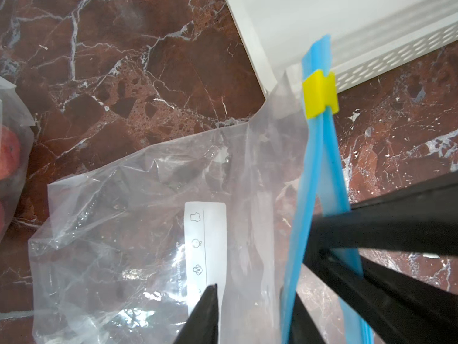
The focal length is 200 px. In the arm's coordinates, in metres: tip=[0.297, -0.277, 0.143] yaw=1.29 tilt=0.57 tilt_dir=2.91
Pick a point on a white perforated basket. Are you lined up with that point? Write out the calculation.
White perforated basket: at (383, 31)
Spot straight below the gripper: (253, 240)
Gap right in the image ≈ 0.150 m
Gap up in the image ≈ 0.222 m
Image right, in the arm's axes = (cos(yaw), sin(yaw)) = (cos(1.29), sin(1.29)) = (0.277, 0.961)
Image up, in the arm's axes = (-sin(yaw), cos(yaw)) = (-0.961, 0.277)
Move = gap right × image right + gap up × image up = 0.150 × (0.277, 0.961) + 0.222 × (-0.961, 0.277) = (-0.172, 0.206) m
New position = tip + move = (0.297, -0.277) + (-0.172, 0.206) = (0.125, -0.071) m
Length of the move = √((-0.172)² + 0.206²) = 0.268 m
Lined up (within 0.02 m)? 0.268 ≥ 0.02, so no
